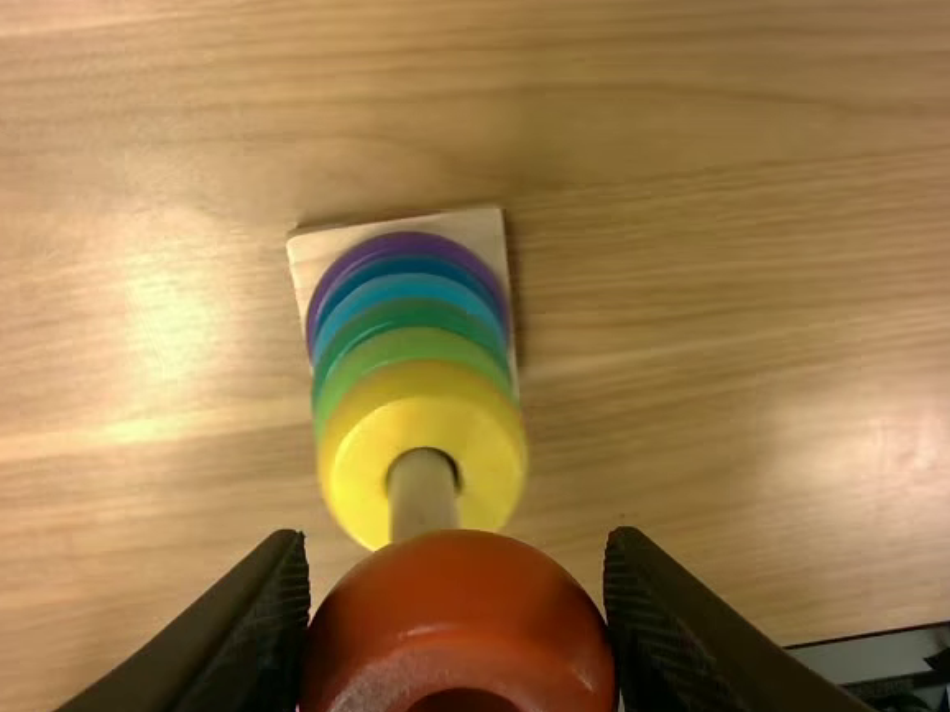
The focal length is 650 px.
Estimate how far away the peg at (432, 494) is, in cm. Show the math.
Actual size ≈ 1.4 cm
Opposite edges: (389, 497), (458, 493)
Size in pixels = √((458 - 389)² + (497 - 493)²) = 69 px
Distance = focal length · actual size / size in pixels = 650 · 1.4 / 69 = 13.2 cm
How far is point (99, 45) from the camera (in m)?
0.234
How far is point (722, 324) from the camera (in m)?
0.295
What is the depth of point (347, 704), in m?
0.077
